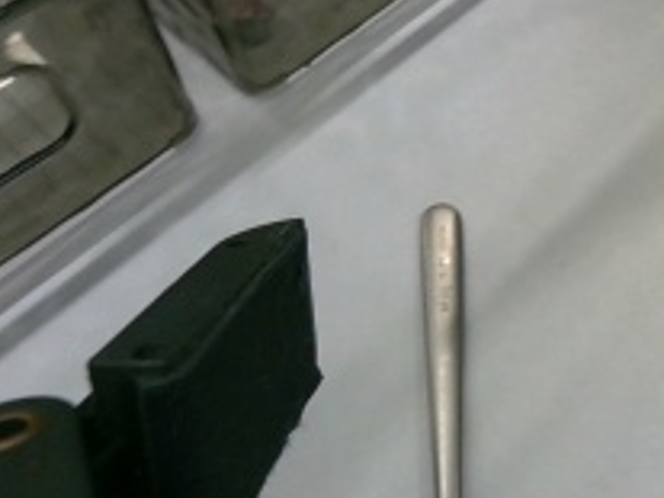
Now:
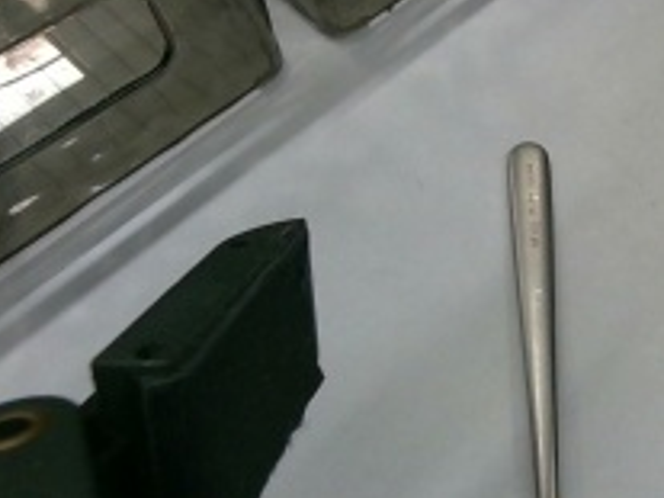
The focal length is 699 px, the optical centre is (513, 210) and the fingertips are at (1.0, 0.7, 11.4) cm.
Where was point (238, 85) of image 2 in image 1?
[153, 144]
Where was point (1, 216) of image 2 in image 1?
out of view
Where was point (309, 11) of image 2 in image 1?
[225, 68]
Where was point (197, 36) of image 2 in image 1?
[105, 105]
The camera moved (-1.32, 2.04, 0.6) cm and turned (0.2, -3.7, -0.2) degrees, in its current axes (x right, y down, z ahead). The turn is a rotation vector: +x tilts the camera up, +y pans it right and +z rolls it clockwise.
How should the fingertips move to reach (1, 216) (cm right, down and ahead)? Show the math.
In image 1: out of view, so can't triangulate
Depth by eye ≈ 18.6 cm
Right of the camera ≈ -13.8 cm
Down from the camera ≈ 0.2 cm
Offset = (right, down, depth) - fingertips = (-13.8, 0.2, 18.6) - (1.0, 0.7, 11.4) = (-14.8, -0.5, 7.2) cm
Is that point where the fingertips would close? no
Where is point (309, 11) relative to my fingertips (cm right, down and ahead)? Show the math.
In image 1: (225, 68)
Lens distortion: small
With the camera's turn undone = (225, 68) rotated by (-0.2, 3.7, 0.2) degrees = (277, 73)
Disparity in y = 73 - 11 = 62 px
Pixels from centre = 73 - 210 = -137 px
Depth = (focal length × move down - pixels from centre × move ahead) / disparity = (699 × 2.04 - (-137) × 0.6) / 62 = (1425.96 - (-82.2)) / 62 = 1508.16 / 62 = 24.3 cm
Right of the camera = (x - centre x) × depth / focal length = (309 - 513) × 24.3 / 699 = -7.1 cm
Down from the camera = (y - centre y) × depth / focal length = (11 - 210) × 24.3 / 699 = -6.9 cm
Offset = (right, down, depth) - fingertips = (-7.1, -6.9, 24.3) - (1.0, 0.7, 11.4) = (-8.1, -7.6, 12.9) cm
Is that point where the fingertips would close? no
